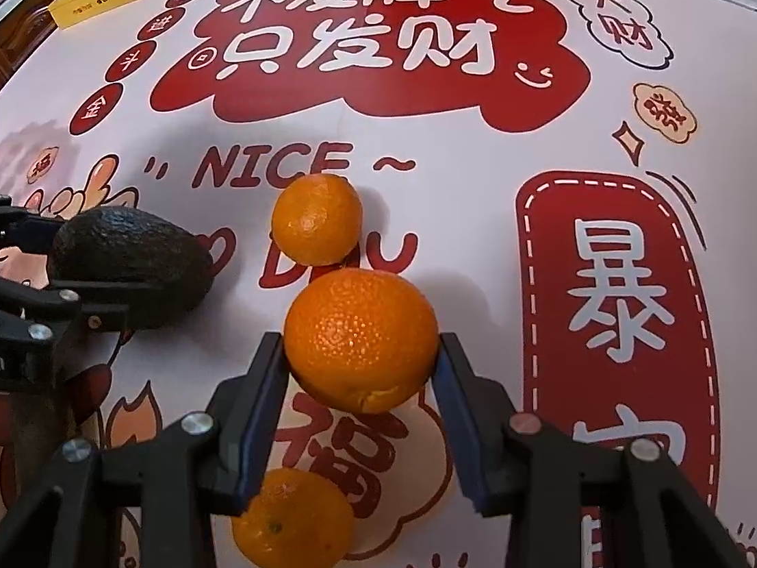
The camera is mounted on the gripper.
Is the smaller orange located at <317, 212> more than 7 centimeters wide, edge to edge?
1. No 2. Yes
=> 1.
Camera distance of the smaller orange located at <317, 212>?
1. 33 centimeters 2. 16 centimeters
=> 2.
